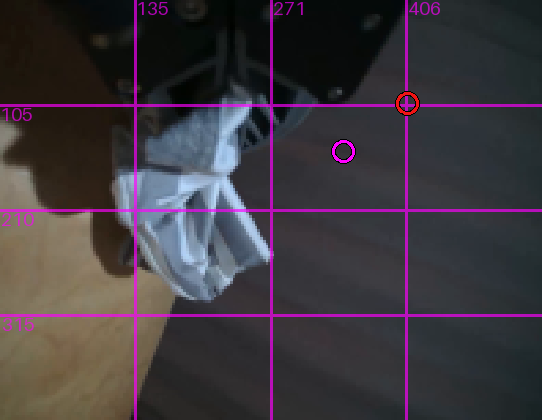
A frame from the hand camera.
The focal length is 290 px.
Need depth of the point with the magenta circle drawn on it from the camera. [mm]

779 millimeters

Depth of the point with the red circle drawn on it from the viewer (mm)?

763 millimeters

